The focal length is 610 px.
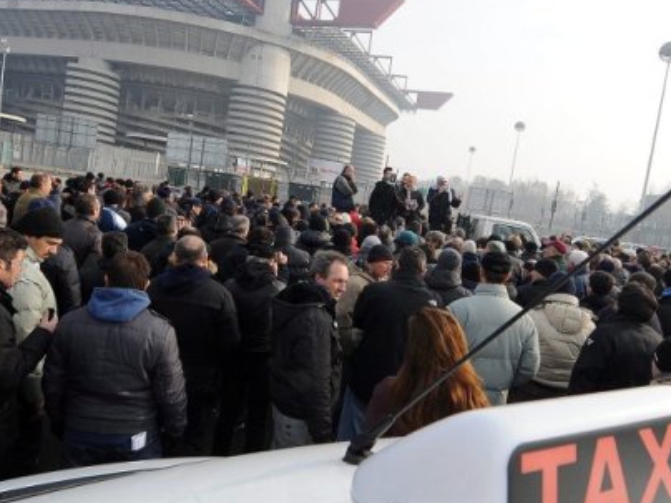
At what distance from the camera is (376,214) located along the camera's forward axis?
34.4ft

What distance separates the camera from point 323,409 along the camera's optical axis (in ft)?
11.3

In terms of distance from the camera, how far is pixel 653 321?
462 centimetres

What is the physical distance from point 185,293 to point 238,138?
59.1 m

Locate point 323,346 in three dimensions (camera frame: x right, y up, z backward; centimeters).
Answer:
(-7, -54, -343)

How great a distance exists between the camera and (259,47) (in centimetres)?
5955

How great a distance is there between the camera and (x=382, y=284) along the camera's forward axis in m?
3.94

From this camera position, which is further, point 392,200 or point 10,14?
point 10,14

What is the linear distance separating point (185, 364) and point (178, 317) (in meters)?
0.31

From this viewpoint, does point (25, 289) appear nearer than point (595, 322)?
Yes

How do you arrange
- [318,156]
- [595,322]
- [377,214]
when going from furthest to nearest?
[318,156] > [377,214] > [595,322]

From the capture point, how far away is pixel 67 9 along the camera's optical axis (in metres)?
57.4

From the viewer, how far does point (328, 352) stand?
3450 millimetres

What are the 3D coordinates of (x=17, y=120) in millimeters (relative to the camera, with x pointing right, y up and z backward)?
(-26741, 11026, -51273)

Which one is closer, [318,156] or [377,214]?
[377,214]

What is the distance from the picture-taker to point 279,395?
3532 millimetres

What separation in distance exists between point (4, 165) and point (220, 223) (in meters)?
32.5

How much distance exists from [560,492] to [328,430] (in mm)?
2823

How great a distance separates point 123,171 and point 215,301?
36.1 meters

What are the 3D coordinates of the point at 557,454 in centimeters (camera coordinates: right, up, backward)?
(29, -26, -78)

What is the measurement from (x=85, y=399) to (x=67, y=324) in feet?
1.17

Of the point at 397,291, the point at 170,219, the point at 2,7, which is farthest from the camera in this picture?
the point at 2,7

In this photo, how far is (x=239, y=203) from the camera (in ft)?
35.5
